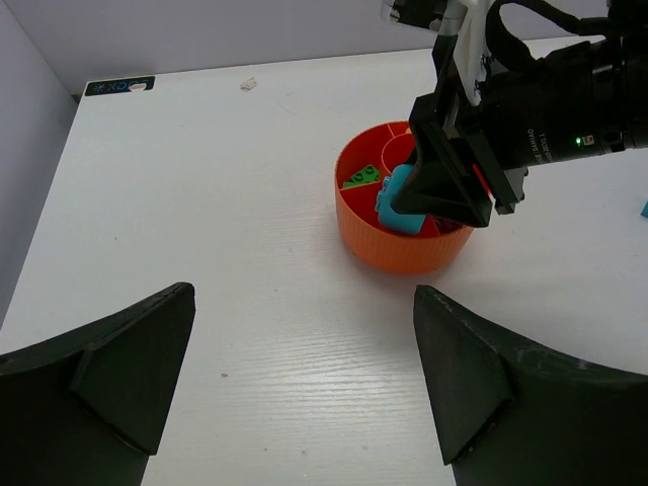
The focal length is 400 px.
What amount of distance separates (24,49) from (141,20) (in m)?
0.174

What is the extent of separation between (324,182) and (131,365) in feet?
1.388

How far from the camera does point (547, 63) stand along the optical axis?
0.670ft

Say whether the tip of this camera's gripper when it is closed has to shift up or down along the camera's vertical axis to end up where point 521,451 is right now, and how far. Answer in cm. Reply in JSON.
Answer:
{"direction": "down", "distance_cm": 2.0}

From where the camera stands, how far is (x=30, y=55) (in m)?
0.585

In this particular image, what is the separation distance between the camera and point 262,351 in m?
0.400

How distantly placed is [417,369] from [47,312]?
0.403 m

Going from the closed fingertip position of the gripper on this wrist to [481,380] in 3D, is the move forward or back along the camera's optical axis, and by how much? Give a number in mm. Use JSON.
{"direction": "back", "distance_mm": 63}

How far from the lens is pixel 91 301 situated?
0.441m

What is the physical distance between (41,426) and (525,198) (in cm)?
51.3

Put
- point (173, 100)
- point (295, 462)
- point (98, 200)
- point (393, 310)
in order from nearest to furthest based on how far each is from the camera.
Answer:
point (295, 462), point (393, 310), point (98, 200), point (173, 100)

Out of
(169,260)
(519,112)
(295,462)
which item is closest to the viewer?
(519,112)

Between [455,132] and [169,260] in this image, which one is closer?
[455,132]

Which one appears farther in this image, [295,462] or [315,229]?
[315,229]

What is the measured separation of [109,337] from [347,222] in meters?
0.299

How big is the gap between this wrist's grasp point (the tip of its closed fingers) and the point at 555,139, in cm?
15.9

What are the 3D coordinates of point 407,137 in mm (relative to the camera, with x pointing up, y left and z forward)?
(105, -87, 378)

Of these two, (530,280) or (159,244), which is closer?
(530,280)

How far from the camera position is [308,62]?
63.6 centimetres

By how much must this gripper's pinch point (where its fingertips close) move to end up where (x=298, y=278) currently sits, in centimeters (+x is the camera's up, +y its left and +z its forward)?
(-1.9, 1.5, 29.0)

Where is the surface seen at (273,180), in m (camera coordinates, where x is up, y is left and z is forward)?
(0.085, 0.055, 0.513)

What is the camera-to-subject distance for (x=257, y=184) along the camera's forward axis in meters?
0.511

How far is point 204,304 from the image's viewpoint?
0.431 meters

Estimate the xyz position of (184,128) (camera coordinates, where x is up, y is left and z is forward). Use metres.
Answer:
(0.173, 0.191, 0.575)

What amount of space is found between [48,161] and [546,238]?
687 mm

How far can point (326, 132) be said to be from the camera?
55.1 centimetres

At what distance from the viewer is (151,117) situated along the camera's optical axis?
59.2 centimetres
